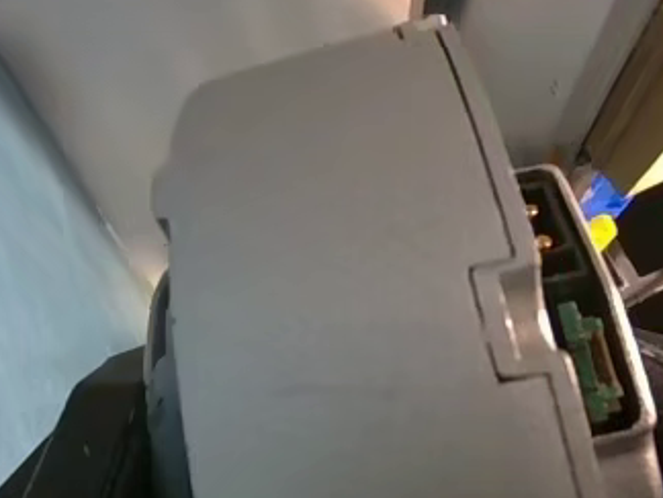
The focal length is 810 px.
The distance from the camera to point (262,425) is 6.6 cm.
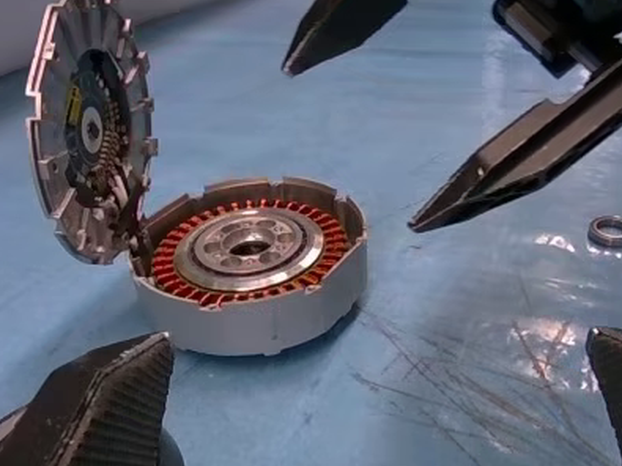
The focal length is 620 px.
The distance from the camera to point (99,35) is 21.6 cm.
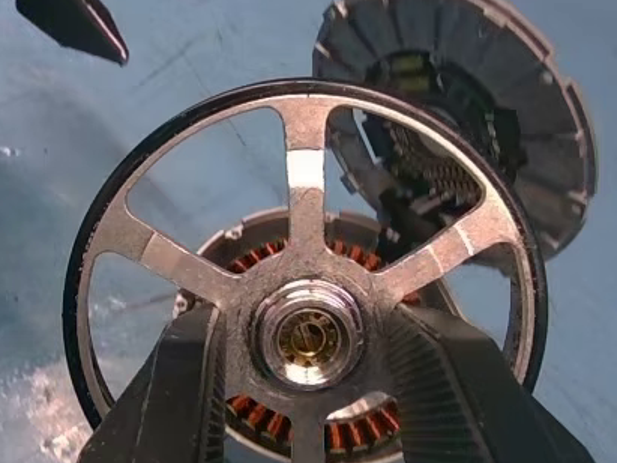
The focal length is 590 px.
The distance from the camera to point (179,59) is 30.7 cm.
